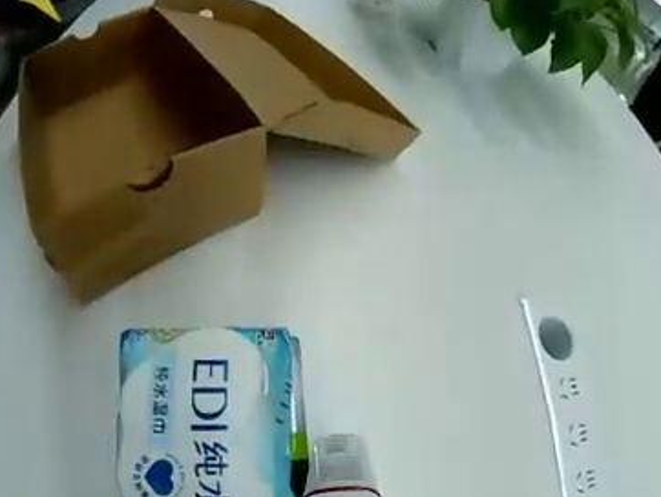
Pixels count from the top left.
(1) Which is the closer of the two, the socket strip @ column 566, row 426 or the soft blue-and-white wipes pack @ column 201, row 444?
[1] the socket strip
[2] the soft blue-and-white wipes pack
Solution: 2
(2) distance camera the point at column 249, row 112
[1] 25 cm
[2] 37 cm
Solution: 1
(3) How far away does the point at column 395, row 264 sit from the point where this was shot?
[1] 20 cm
[2] 30 cm
Solution: 2
(4) How much farther from the viewer is the point at column 420, row 417 than the point at column 278, row 410?
[1] 6 cm
[2] 9 cm
Solution: 1
(5) Work out how far the point at column 356, row 231 is from the camera's viewpoint.
[1] 31 cm
[2] 75 cm
[3] 20 cm
[4] 48 cm
Solution: 1
(6) What's the distance between the point at column 249, row 112 and the soft blue-and-white wipes pack @ column 201, row 444?
[1] 40 cm
[2] 20 cm
[3] 10 cm
[4] 5 cm
Solution: 2
(7) How far is the point at column 424, row 496 from where the picture was taken?
[1] 21 cm
[2] 9 cm
Solution: 1
